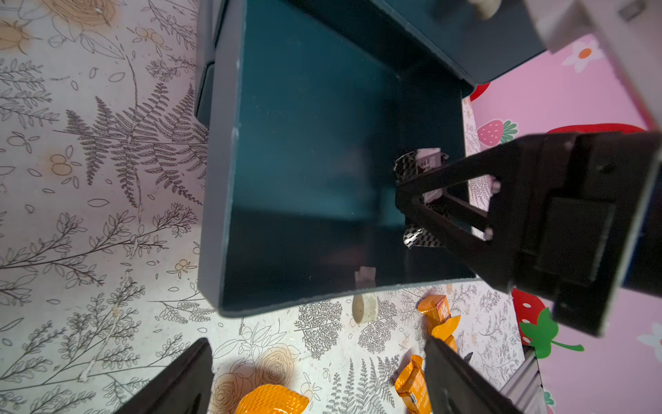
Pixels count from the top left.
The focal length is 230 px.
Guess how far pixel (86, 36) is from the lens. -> About 0.169 m.
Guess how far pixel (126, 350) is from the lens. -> About 0.152 m.
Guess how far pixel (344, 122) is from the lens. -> About 0.184 m.
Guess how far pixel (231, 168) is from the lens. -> About 0.087 m.
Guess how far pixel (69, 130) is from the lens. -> About 0.155 m.
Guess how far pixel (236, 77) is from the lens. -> About 0.092 m.
